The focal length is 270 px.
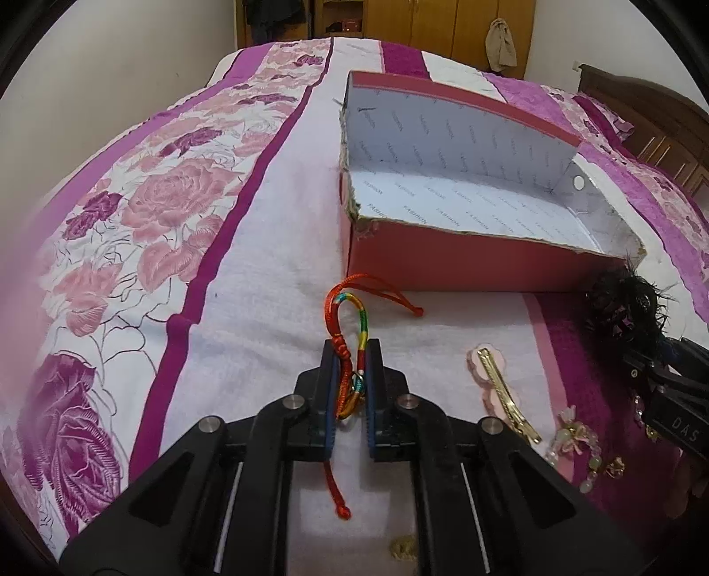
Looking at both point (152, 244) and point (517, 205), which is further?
point (517, 205)

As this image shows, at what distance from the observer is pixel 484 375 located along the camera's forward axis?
117 millimetres

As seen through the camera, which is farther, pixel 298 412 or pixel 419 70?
pixel 419 70

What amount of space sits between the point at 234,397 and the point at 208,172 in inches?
8.10

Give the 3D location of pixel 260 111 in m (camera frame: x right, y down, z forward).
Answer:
(-0.131, -0.250, 0.329)

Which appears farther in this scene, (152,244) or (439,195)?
(439,195)

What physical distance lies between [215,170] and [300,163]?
0.269 ft

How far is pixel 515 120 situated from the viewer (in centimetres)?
19.9

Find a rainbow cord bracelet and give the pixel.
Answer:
(349, 336)

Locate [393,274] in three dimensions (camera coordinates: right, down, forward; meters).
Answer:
(0.022, -0.004, 0.134)

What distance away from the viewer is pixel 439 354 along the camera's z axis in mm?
124

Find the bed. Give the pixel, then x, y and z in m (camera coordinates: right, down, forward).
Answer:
(186, 231), at (-0.119, -0.037, 0.170)

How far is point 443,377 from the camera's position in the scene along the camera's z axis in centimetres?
11.7

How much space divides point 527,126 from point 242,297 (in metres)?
0.299

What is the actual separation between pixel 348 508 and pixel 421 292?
114 millimetres

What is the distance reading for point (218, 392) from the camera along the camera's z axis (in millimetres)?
104

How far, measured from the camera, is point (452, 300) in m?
0.144

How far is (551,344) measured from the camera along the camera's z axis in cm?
12.8

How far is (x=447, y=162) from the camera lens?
0.248 meters
